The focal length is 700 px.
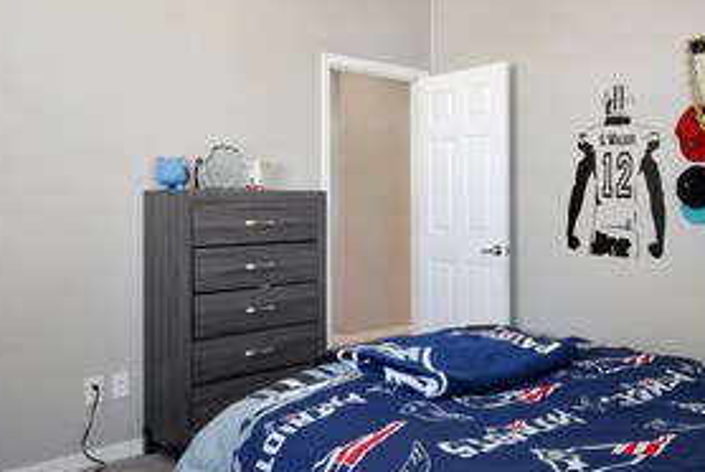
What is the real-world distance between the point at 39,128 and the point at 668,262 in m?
3.03

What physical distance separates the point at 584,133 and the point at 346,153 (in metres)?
2.39

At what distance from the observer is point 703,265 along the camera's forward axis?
3277 mm

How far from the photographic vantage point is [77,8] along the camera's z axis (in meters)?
3.27

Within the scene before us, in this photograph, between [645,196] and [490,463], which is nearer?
[490,463]

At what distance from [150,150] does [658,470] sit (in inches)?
111

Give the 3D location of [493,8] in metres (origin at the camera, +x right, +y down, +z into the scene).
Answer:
(0.89, -1.42, 4.24)

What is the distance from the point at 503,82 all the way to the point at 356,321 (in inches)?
98.9

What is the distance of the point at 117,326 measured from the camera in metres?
3.48

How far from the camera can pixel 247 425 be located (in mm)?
1930

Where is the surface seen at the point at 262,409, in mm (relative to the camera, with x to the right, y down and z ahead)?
(-234, 461, 1950)

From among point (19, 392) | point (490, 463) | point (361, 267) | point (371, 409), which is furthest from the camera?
point (361, 267)

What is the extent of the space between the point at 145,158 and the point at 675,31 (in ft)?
8.86

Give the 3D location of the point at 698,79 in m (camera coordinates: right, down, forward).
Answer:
(1.68, -0.76, 3.23)

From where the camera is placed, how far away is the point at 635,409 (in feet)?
6.09

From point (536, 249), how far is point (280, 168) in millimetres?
1551

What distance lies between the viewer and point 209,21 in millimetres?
3687

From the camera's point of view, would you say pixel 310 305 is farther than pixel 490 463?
Yes

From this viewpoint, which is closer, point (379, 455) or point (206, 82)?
point (379, 455)

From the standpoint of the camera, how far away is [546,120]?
395 centimetres

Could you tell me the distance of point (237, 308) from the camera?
341 centimetres

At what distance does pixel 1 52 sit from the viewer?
10.1 ft

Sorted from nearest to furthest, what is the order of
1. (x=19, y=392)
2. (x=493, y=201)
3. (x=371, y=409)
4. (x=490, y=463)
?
(x=490, y=463) → (x=371, y=409) → (x=19, y=392) → (x=493, y=201)
